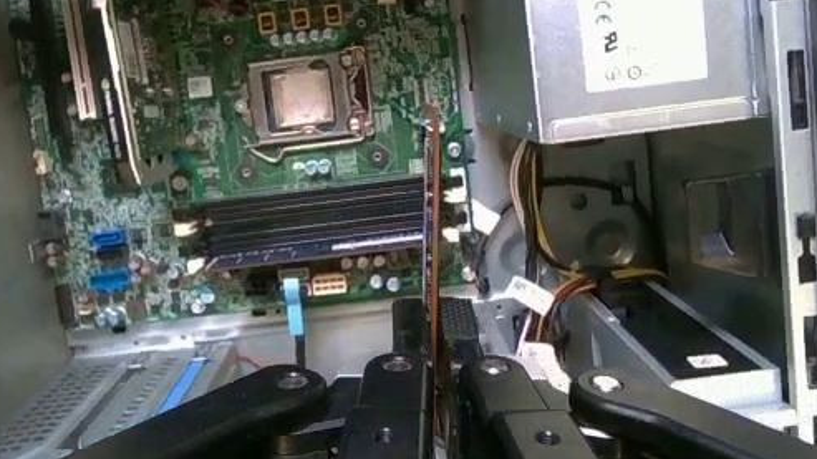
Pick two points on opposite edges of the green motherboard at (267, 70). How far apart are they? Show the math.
Actual span ≈ 24.6 cm
Endpoints: (25, 100), (456, 48)
Span in pixels = √((456 − 25)² + (100 − 48)²) = 434 px
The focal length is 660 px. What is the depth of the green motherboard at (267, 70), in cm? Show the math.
Depth = focal length × actual span ÷ span in pixels = 660 × 24.6 ÷ 434 = 37.4 cm
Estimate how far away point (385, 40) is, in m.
0.37
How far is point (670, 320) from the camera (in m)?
0.29
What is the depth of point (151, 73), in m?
0.33
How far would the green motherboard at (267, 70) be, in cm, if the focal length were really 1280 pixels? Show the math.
Depth = focal length × actual span ÷ span in pixels = 1280 × 24.6 ÷ 434 = 72.6 cm
